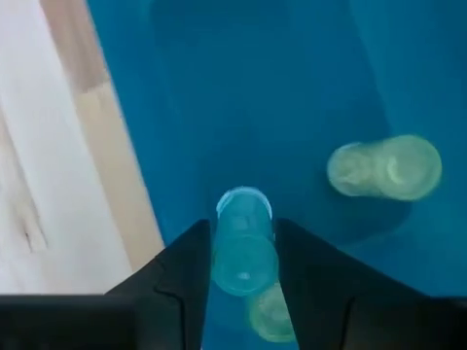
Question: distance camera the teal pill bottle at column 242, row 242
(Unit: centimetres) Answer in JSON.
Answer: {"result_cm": 9.3}

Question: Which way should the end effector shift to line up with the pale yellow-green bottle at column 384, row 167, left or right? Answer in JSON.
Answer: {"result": "right"}

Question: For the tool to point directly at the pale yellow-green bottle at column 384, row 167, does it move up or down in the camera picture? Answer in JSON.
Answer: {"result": "up"}

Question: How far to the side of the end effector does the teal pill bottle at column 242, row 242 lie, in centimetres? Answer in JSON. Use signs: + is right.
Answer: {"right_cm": -0.2}

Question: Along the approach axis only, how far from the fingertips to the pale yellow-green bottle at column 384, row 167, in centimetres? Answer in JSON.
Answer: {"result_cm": 0.9}

